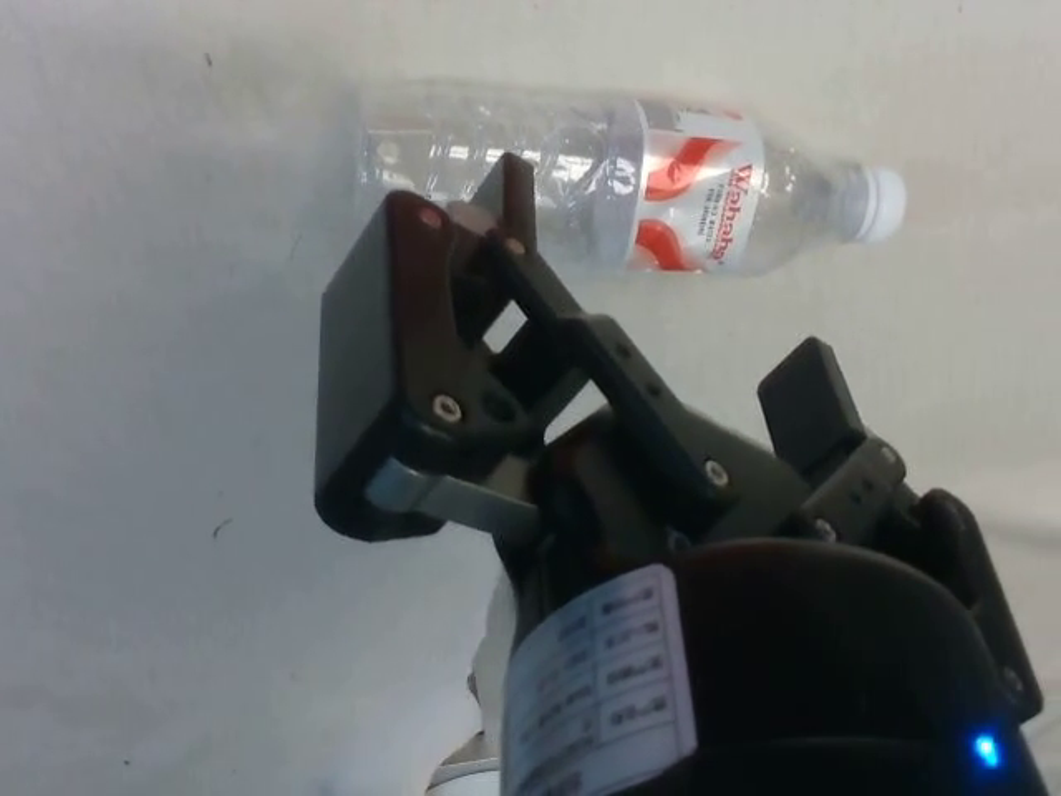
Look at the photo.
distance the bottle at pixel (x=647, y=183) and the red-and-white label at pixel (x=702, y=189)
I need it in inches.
0.9 inches
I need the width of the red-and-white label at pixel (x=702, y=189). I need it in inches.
1.8 inches
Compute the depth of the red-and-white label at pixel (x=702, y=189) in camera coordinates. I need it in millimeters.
386 millimeters
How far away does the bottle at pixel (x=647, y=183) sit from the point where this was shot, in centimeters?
38.1 centimeters
